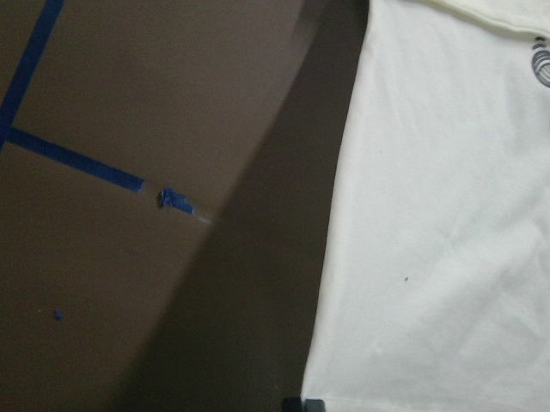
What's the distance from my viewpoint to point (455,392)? About 10.3in.
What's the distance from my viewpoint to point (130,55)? About 10.2in.
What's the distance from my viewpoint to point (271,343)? About 10.8in.
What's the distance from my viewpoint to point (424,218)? About 10.4in.
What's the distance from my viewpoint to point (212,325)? About 10.5in.
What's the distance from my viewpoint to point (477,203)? About 10.8in.
